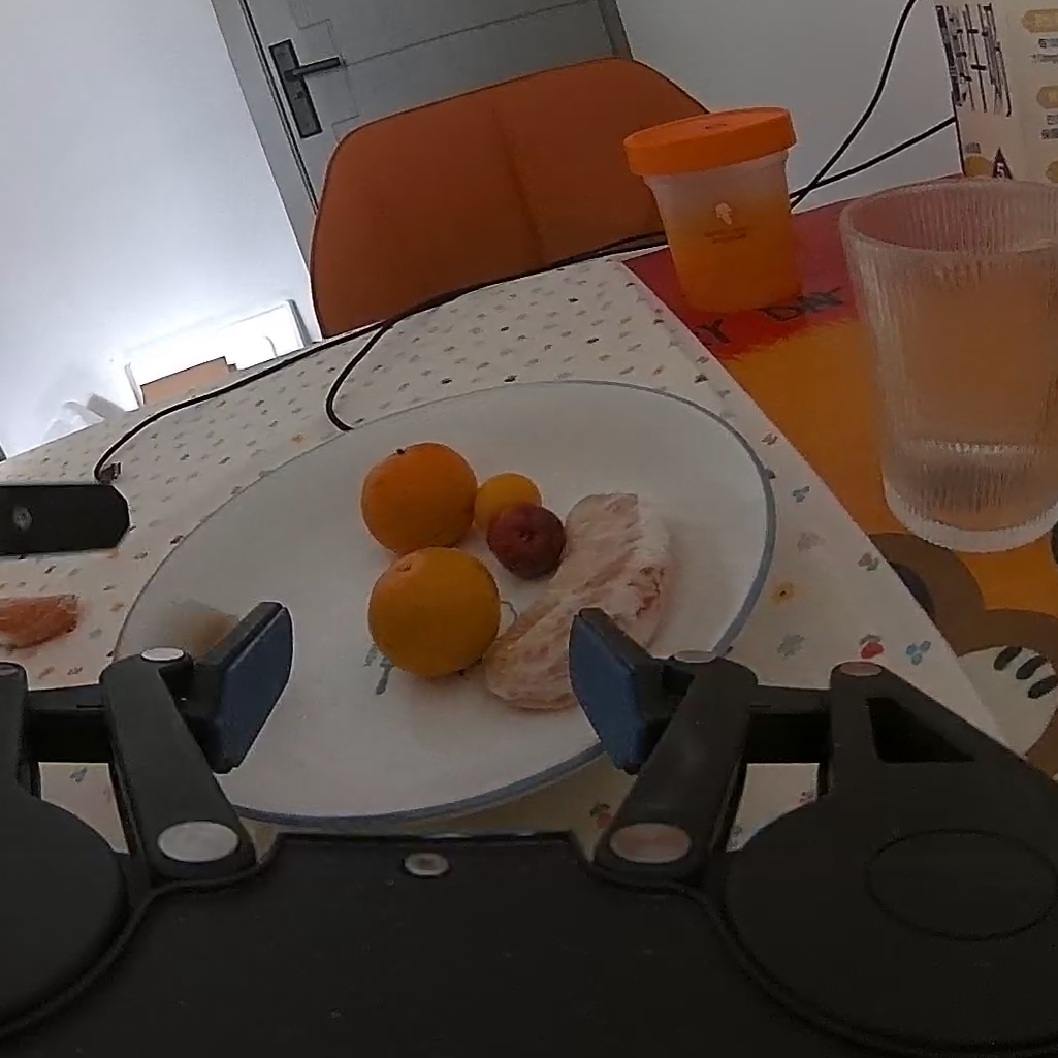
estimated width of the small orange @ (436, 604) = 3.9 cm
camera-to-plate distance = 20.9 cm
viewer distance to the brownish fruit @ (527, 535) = 24.7 cm
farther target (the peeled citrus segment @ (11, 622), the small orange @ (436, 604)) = the peeled citrus segment
